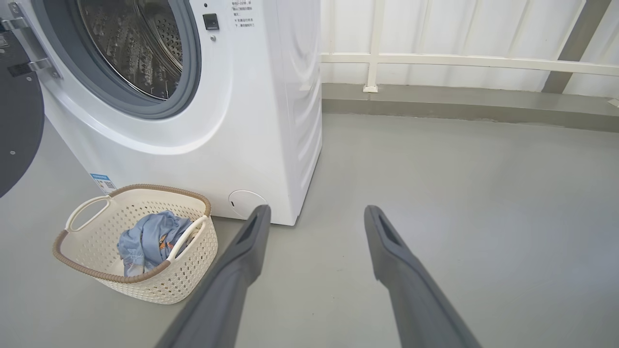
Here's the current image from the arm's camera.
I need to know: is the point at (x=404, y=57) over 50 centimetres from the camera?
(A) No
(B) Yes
(B)
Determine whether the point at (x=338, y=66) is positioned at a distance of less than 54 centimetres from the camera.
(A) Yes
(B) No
(B)
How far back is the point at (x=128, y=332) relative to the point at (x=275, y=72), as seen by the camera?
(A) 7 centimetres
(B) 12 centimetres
(A)
